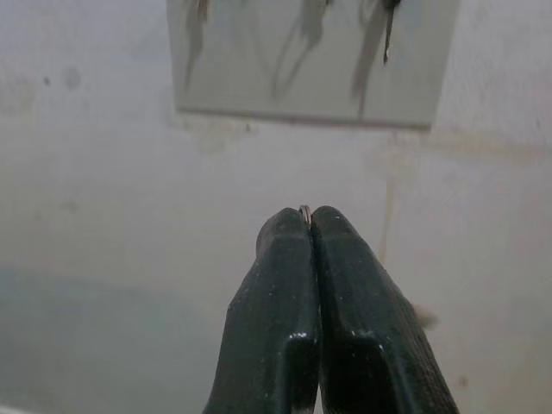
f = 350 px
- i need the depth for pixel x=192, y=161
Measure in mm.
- About 462 millimeters.
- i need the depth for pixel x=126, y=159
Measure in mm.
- About 489 millimeters.
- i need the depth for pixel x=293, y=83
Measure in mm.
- About 383 millimeters.
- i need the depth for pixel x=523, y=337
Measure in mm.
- About 445 millimeters.
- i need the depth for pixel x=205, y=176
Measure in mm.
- About 467 millimeters.
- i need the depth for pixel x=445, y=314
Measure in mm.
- About 459 millimeters.
